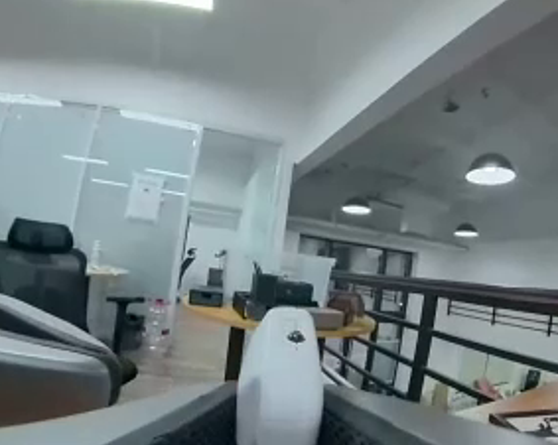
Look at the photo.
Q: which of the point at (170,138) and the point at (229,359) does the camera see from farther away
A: The point at (170,138)
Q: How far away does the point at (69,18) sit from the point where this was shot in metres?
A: 2.78 metres
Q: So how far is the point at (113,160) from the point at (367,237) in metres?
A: 5.89 metres
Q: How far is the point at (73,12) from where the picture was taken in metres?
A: 2.71 metres
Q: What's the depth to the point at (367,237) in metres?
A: 7.18 metres
